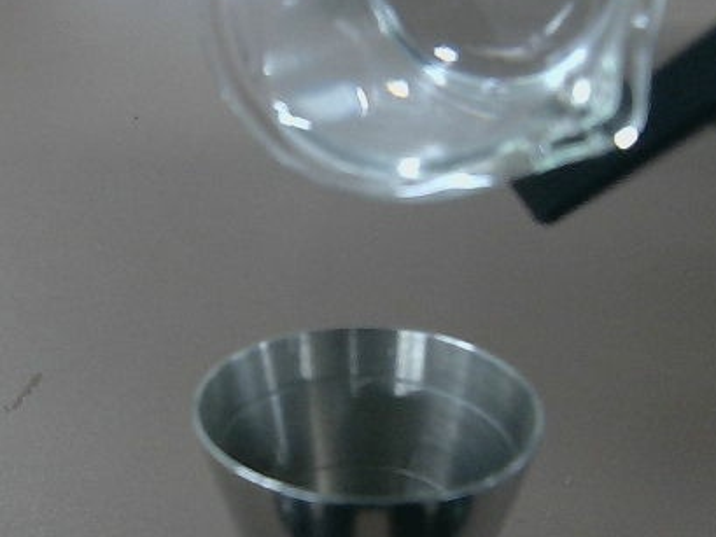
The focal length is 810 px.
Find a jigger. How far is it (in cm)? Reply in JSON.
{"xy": [366, 485], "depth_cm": 13.7}
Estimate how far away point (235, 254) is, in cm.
41.7
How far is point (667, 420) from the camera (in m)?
0.314
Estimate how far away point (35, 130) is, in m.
0.531
